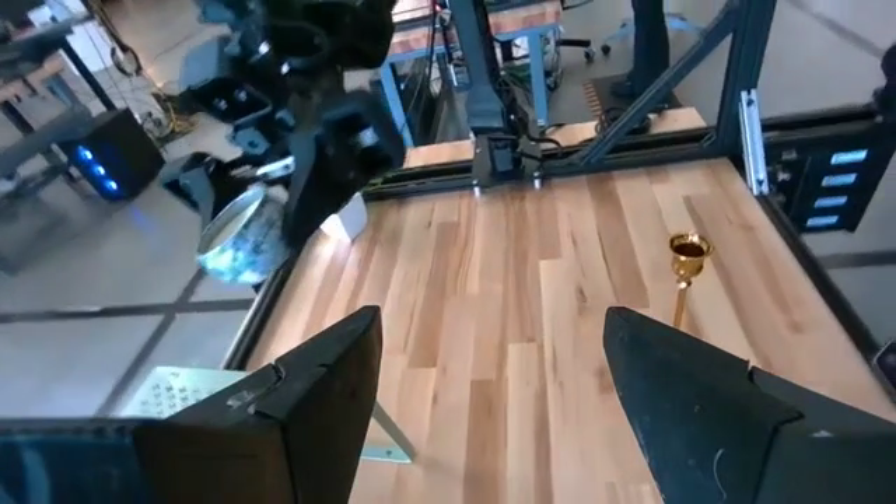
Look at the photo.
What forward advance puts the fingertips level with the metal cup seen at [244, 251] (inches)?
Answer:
5.9
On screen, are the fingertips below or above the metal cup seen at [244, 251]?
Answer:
below
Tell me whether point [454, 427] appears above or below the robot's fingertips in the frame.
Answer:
below
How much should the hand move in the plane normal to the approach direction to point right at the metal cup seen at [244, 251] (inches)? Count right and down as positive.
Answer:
-5.1, 1.2
